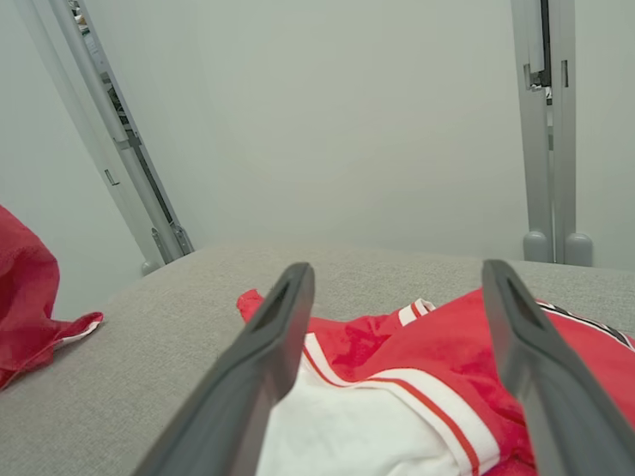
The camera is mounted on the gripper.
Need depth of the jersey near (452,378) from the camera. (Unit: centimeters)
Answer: ~17.9 centimeters
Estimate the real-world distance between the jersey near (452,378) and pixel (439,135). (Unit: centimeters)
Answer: ~58.5 centimeters
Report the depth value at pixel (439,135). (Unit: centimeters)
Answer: ~69.3 centimeters
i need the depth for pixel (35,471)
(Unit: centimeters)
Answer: ~31.6 centimeters
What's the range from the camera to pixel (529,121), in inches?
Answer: ~23.3 inches
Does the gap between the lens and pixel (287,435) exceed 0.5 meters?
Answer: Nope
